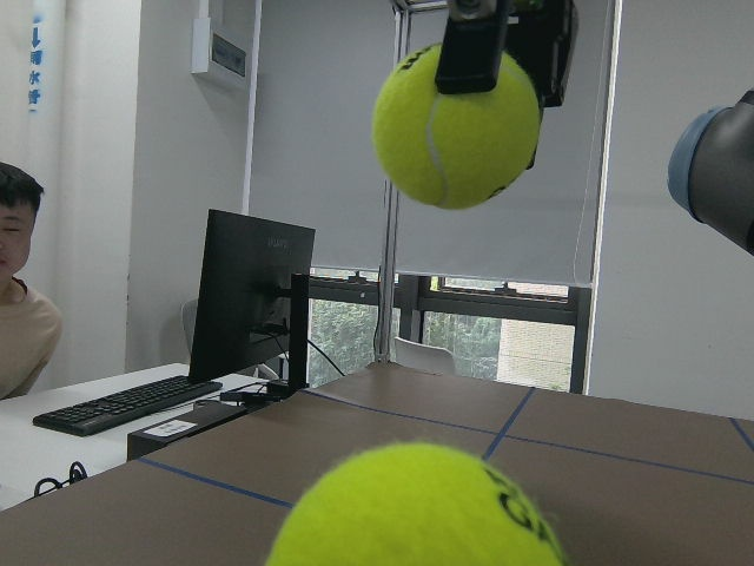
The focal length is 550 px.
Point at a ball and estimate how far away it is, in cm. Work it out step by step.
Position in the image: (451, 150)
Opposite edges: (373, 119), (537, 136)
Size in pixels = sqrt((537 - 373)**2 + (136 - 119)**2) = 165 px
Real size ~ 6.7 cm
Depth = focal length * real size / size in pixels = 550 * 6.7 / 165 = 22.3 cm
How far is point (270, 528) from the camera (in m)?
0.564
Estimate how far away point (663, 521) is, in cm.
64.0
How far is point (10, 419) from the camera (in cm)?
111.7
